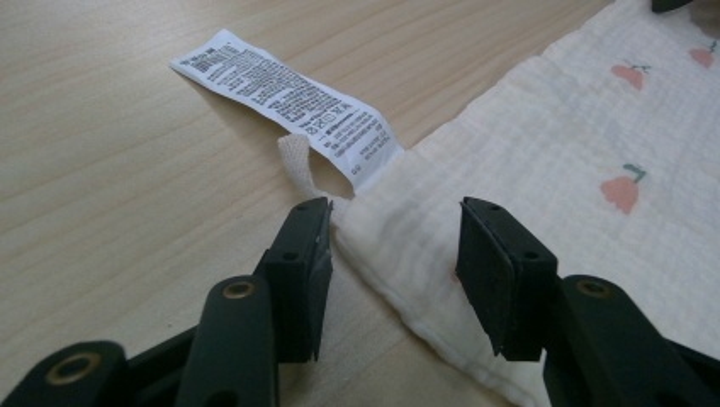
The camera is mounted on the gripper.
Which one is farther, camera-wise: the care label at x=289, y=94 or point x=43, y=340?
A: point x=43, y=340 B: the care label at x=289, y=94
B
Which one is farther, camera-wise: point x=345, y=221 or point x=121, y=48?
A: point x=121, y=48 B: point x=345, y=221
A
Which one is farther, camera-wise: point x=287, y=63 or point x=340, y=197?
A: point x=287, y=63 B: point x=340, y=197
A
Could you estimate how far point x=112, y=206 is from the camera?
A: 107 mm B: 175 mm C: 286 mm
A
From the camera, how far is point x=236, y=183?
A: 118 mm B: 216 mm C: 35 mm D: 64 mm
A
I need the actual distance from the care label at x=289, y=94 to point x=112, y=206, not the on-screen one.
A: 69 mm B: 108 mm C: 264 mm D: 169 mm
A
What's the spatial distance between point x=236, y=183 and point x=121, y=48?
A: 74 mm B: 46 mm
A
